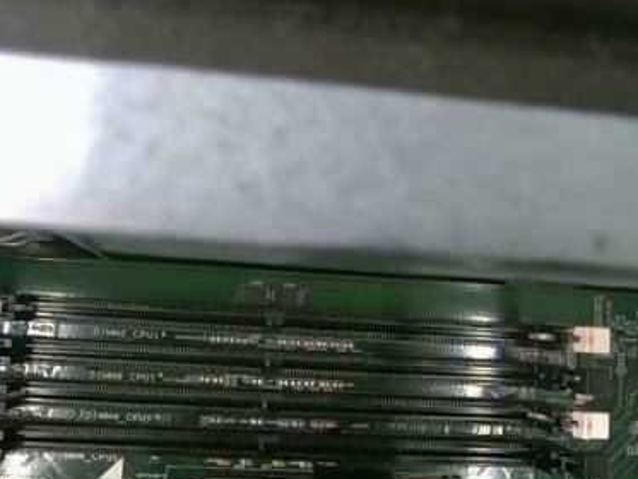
Operator: Depth to the spot at pixel (312, 380), please. Roughly is fine.
Robot: 0.17 m
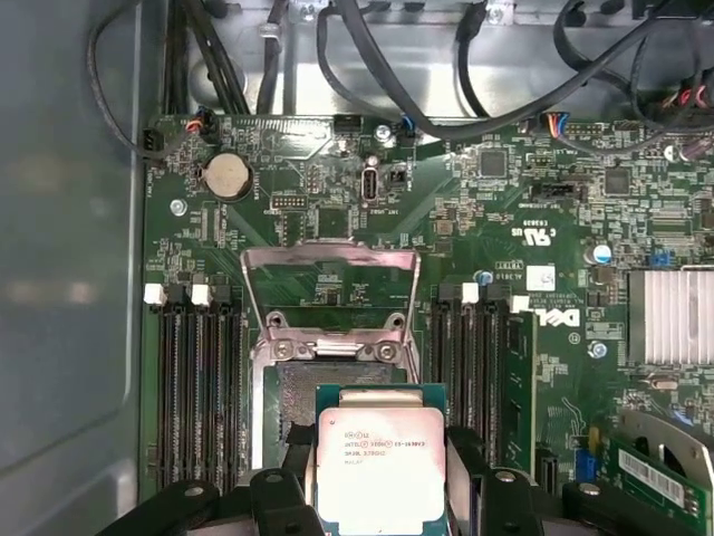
Operator: Depth to the spot at pixel (44, 247), please. Roughly is fine.
Robot: 0.15 m
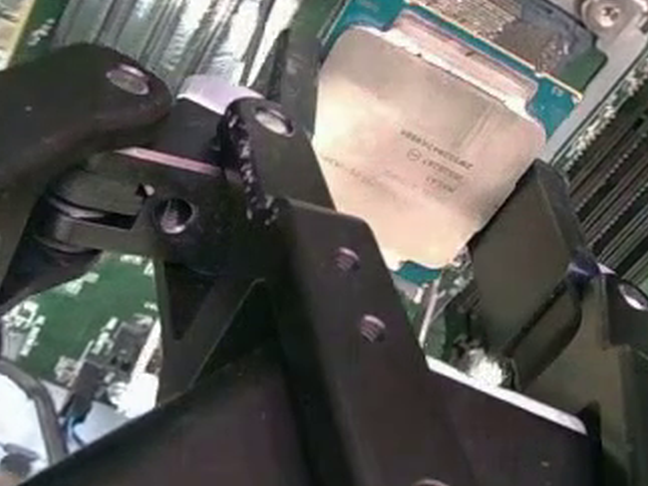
Operator: Depth to the cpu at (422, 145), please. Roughly is fine.
Robot: 0.15 m
